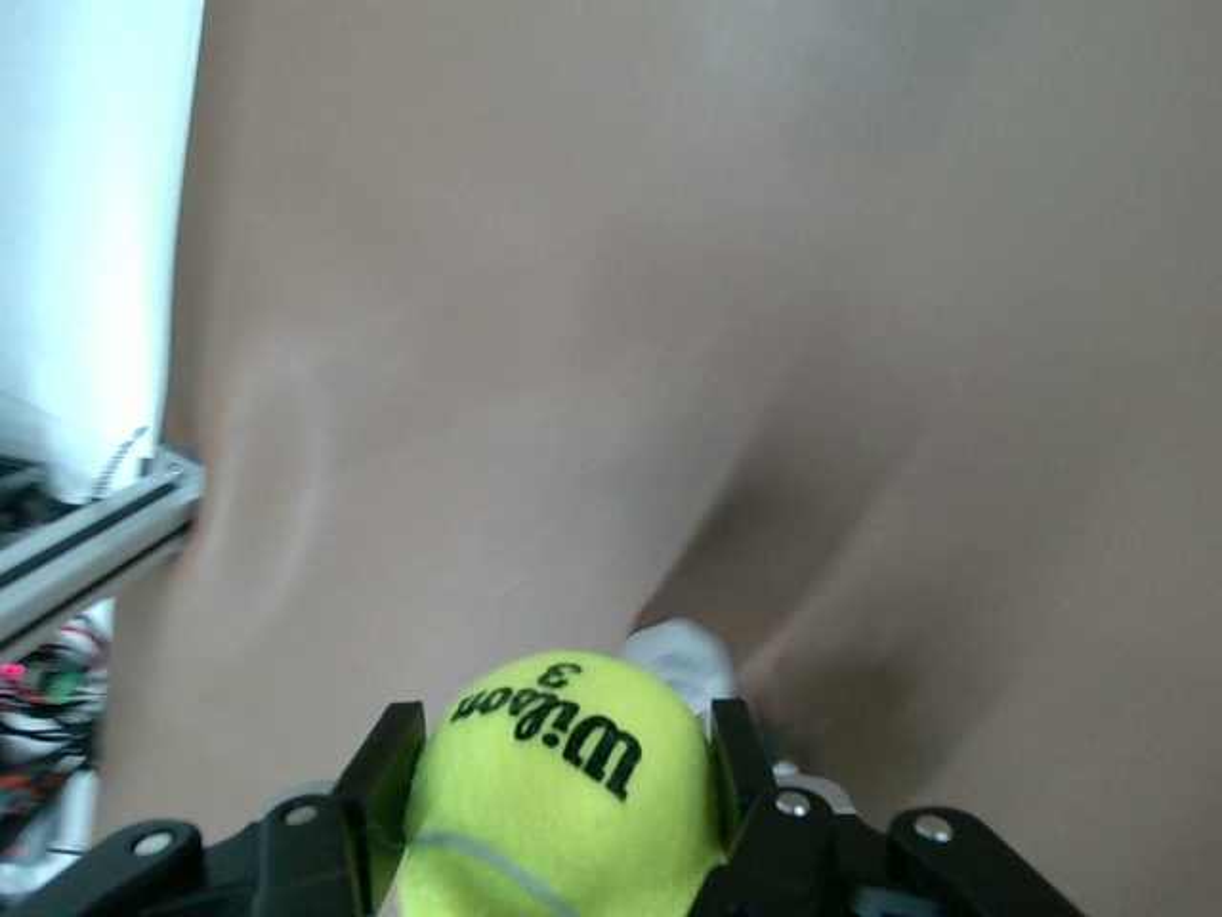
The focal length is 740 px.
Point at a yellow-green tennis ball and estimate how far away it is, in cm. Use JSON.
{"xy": [562, 791], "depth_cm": 12.7}
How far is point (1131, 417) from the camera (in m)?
0.382
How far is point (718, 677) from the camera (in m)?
0.443
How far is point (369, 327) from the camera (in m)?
0.429
